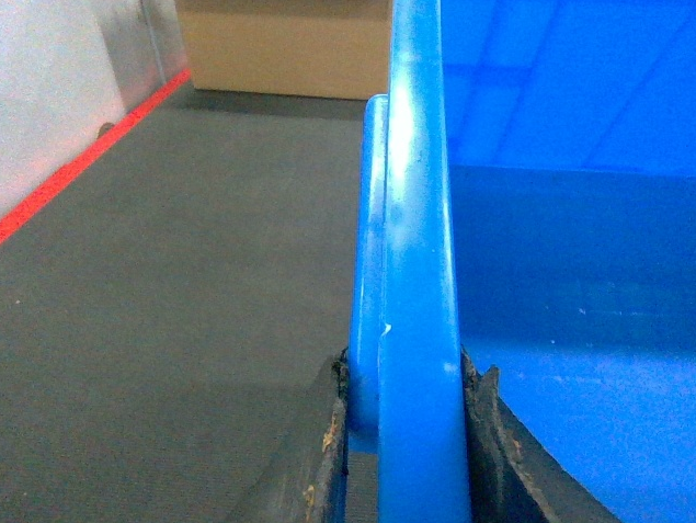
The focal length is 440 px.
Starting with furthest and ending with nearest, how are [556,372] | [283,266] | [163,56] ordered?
[163,56], [283,266], [556,372]

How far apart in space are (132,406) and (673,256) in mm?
440

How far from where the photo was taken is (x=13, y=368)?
0.427 m

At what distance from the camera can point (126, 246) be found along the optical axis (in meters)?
0.583

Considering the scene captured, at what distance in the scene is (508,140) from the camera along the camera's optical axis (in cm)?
28.2

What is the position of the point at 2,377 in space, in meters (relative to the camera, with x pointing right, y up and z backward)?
(-0.323, -0.109, -0.418)

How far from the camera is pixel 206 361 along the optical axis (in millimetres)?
434

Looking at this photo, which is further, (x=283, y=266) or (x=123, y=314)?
(x=283, y=266)

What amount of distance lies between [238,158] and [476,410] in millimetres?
763

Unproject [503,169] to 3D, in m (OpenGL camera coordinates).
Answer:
(0.107, 0.063, -0.302)

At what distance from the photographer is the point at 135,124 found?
87.8cm

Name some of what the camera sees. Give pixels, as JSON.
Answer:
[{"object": "brown cardboard box", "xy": [282, 48]}]

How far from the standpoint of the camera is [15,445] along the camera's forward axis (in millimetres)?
366

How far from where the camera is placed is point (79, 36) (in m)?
0.790

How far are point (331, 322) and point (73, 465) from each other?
0.837ft

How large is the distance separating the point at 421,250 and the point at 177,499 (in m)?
0.335

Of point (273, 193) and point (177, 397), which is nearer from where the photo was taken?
point (177, 397)

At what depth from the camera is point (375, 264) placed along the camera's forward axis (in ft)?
0.300
